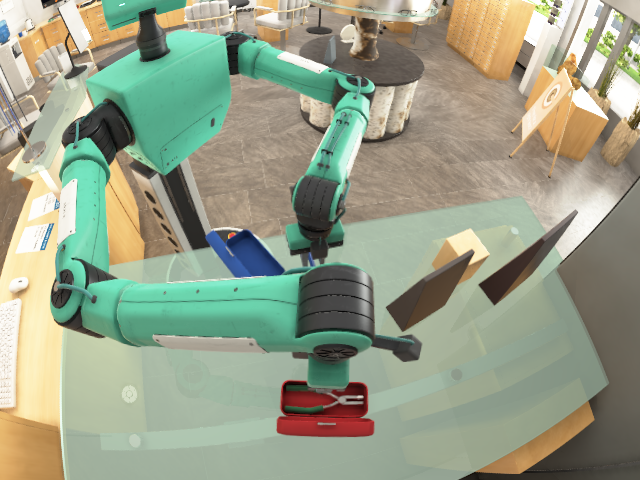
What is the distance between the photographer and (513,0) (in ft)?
8.98

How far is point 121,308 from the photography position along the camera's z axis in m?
0.32

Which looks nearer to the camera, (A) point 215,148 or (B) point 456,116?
(A) point 215,148

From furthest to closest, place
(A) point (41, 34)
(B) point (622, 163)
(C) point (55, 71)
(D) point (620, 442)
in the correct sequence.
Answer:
(A) point (41, 34) > (B) point (622, 163) > (C) point (55, 71) > (D) point (620, 442)

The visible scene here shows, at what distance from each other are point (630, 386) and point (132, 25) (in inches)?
259.63

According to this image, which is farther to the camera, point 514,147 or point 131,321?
point 514,147

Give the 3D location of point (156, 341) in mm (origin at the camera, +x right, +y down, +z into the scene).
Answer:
(-179, 111, 316)

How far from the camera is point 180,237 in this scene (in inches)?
49.99

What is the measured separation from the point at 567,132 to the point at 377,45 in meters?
2.15

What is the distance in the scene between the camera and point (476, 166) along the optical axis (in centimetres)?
256.4

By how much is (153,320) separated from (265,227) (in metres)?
1.79

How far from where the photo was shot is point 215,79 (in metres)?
0.76

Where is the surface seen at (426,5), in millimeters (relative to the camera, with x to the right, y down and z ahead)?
(748, -1647, 1810)

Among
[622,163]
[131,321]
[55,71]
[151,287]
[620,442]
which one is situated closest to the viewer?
[131,321]

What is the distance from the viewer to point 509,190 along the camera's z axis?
2.42 metres

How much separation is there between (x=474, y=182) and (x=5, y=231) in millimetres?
4079

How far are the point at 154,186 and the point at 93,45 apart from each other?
5508mm

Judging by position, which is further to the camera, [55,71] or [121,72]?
[55,71]

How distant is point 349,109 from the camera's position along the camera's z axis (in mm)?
681

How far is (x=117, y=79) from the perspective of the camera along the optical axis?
57.2 centimetres

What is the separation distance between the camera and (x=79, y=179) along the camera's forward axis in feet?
1.55

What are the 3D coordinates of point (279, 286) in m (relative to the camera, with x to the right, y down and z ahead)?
(-0.037, 0.043, 0.299)

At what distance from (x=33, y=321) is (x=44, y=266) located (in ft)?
0.81
